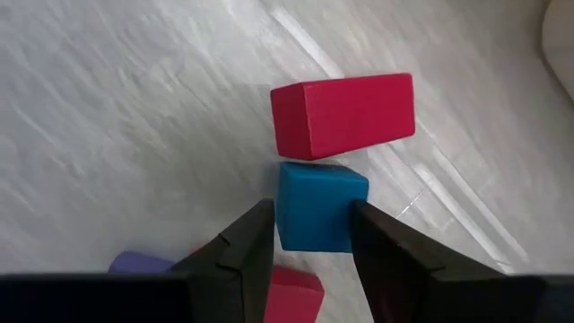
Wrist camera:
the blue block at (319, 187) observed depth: 9.9 cm
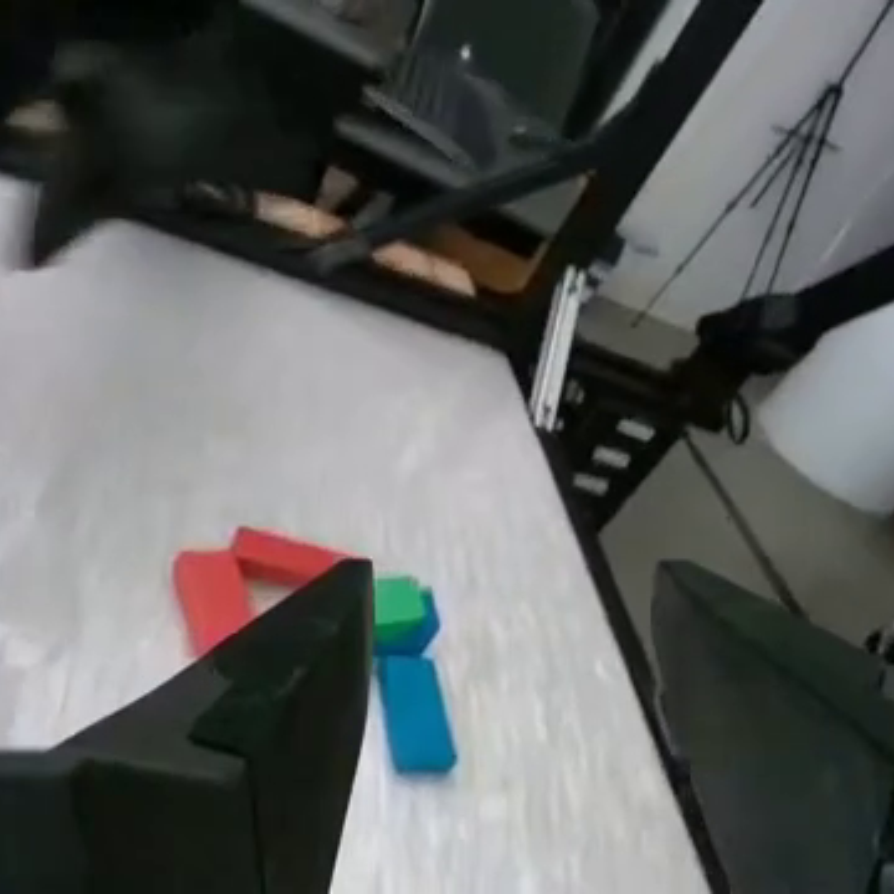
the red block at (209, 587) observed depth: 40.4 cm
